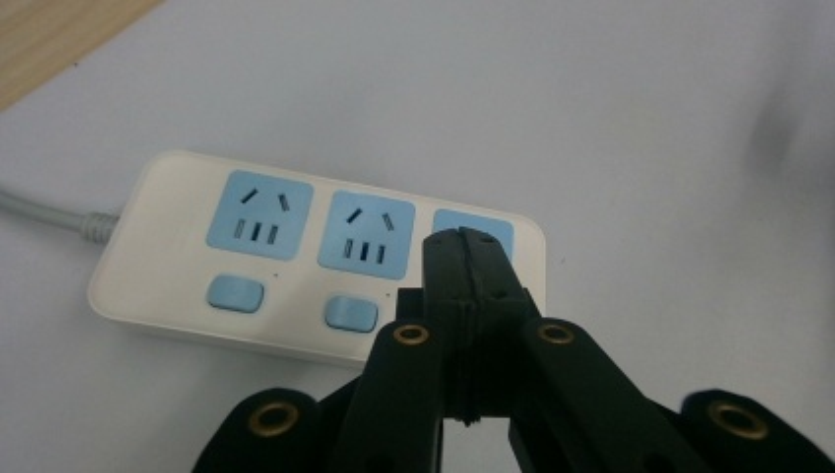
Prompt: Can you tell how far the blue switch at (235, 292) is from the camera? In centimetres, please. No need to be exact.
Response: Approximately 15 centimetres.

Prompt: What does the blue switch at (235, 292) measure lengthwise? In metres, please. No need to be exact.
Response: Approximately 0.02 metres.

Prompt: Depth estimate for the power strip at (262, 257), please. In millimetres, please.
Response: Approximately 160 millimetres.

